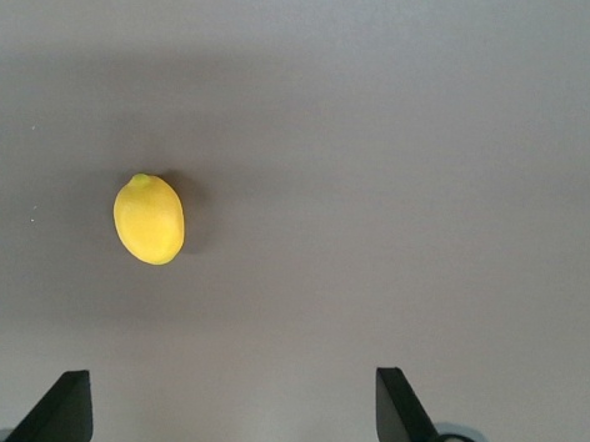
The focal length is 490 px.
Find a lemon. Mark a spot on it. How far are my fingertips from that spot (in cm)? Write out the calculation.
Where the fingertips would meet: pixel (233, 377), depth ~ 16.4 cm
Lemon: pixel (146, 211), depth ~ 43.7 cm
Forward = object depth - fingertip depth = 43.7 - 16.4 = 27.3 cm
Right of the fingertips ~ -9.7 cm
Down from the fingertips ~ -5.1 cm
Distance = sqrt(forward**2 + right**2 + down**2) = sqrt(27.3**2 + (-9.7)**2 + (-5.1)**2) = 29.4 cm
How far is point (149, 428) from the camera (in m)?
0.597
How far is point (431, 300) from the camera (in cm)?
52.8
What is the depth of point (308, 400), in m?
0.578
